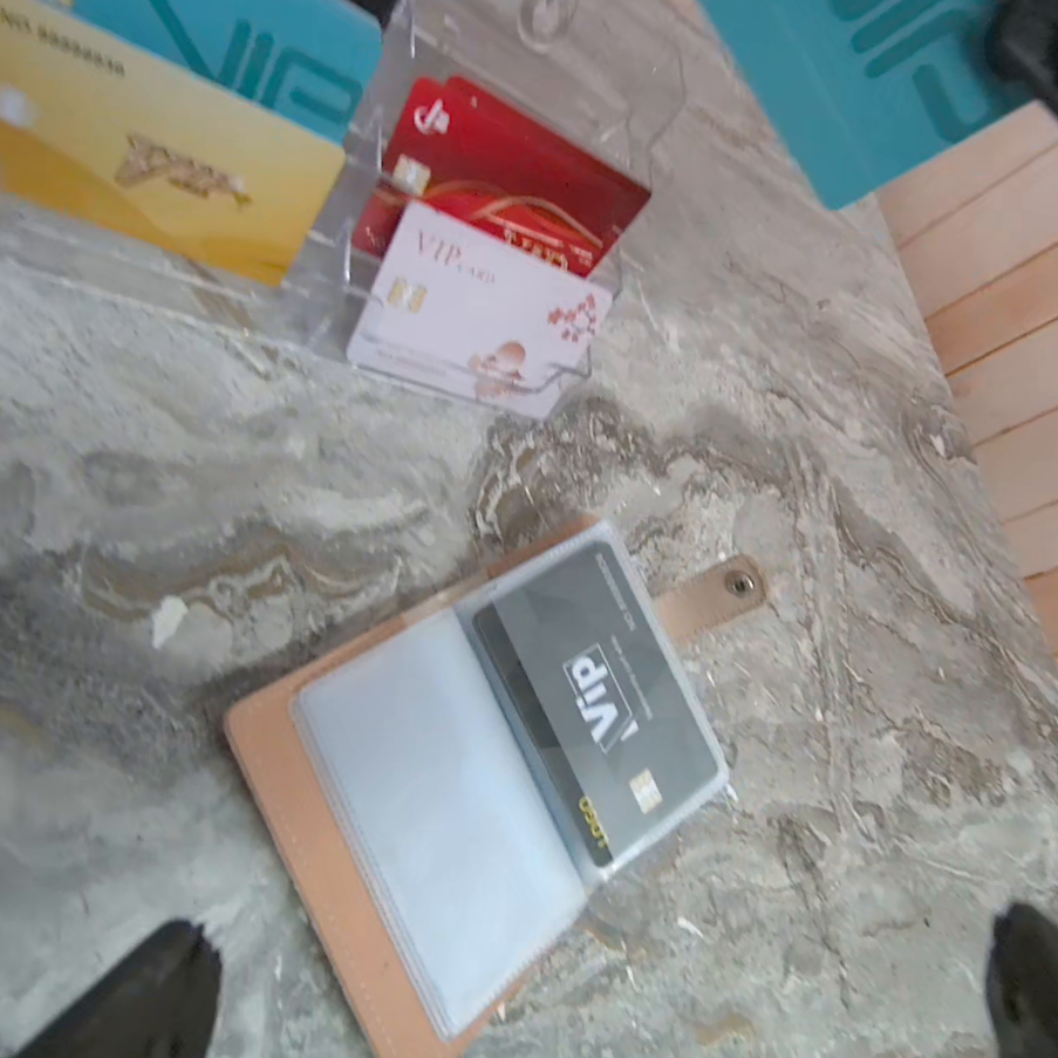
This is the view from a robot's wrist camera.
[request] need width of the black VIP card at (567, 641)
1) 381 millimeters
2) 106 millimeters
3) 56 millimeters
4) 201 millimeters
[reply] 3)
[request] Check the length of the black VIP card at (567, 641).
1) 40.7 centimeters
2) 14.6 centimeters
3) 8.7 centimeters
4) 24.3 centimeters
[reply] 3)
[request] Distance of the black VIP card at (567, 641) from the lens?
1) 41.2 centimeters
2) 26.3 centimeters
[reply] 2)
